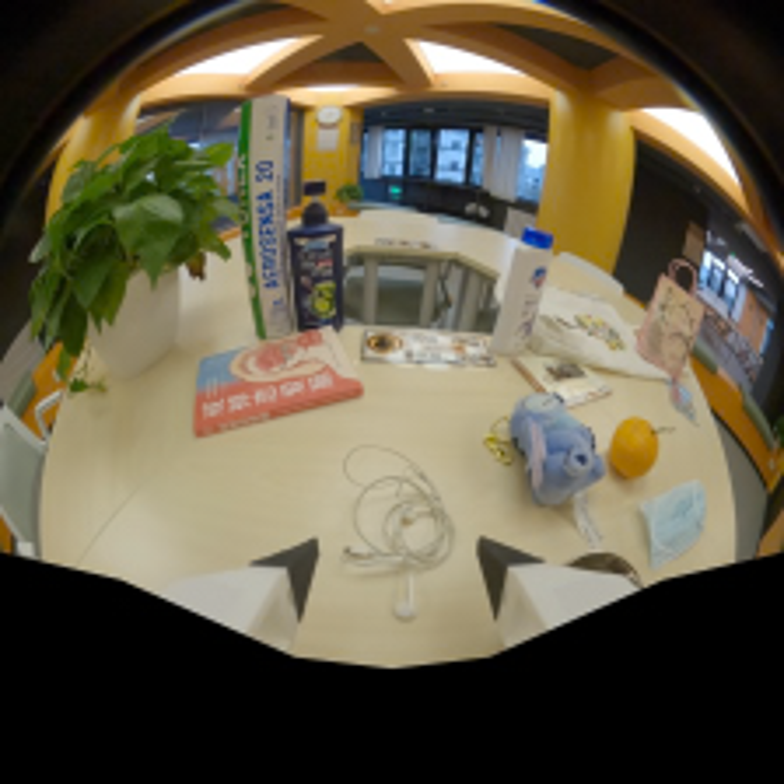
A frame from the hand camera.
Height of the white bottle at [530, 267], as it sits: 8 inches
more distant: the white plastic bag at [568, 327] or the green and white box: The white plastic bag
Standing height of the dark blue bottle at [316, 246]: 7 inches
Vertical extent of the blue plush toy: 3 inches
